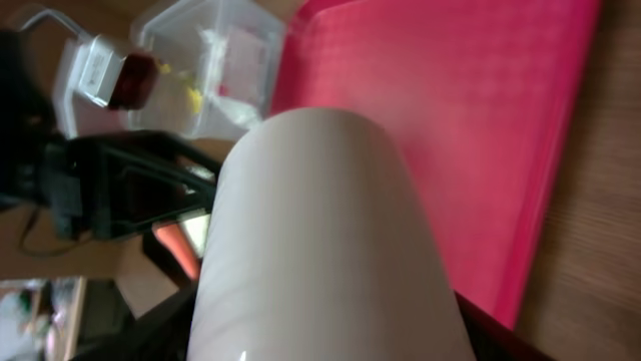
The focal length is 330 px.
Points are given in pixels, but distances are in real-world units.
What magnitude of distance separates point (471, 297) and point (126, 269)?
847 mm

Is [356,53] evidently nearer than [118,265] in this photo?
Yes

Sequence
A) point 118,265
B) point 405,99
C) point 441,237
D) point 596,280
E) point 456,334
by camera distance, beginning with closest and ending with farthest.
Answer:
point 456,334 < point 596,280 < point 441,237 < point 405,99 < point 118,265

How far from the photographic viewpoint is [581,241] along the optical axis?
0.19m

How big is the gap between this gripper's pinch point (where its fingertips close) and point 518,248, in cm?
16.7

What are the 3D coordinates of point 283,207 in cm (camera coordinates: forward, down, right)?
(7.4, 0.6, -0.8)

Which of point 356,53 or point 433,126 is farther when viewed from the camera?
point 356,53

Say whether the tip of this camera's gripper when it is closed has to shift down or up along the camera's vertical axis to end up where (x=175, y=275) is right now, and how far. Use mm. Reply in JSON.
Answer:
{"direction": "down", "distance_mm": 125}

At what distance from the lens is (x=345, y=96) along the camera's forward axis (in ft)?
1.09

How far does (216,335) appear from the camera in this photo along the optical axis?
0.07 metres

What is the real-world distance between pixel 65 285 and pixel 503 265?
2.05 m

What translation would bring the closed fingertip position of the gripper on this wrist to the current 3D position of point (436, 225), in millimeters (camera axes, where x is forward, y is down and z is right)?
(155, 0, 92)

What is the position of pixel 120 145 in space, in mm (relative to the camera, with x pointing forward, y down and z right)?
(206, -22, -126)

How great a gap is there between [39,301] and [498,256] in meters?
2.19

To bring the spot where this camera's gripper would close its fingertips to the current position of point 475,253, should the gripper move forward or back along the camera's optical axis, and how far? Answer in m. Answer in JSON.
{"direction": "forward", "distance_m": 0.132}

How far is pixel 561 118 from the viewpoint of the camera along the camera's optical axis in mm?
188

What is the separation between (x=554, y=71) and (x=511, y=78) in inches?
0.98

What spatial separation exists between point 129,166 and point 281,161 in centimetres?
16.5

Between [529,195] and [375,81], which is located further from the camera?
[375,81]

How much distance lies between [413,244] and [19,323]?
2.44 metres

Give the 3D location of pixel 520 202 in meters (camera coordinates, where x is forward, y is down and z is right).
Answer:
(0.210, 0.014, 0.132)

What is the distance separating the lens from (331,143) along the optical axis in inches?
3.21

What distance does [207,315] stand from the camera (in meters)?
0.07

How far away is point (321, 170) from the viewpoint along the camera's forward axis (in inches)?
3.05

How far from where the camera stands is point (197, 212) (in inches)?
8.61

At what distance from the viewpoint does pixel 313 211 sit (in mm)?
72

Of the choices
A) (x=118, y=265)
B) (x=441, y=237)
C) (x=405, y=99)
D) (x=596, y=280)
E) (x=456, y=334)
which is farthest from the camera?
(x=118, y=265)
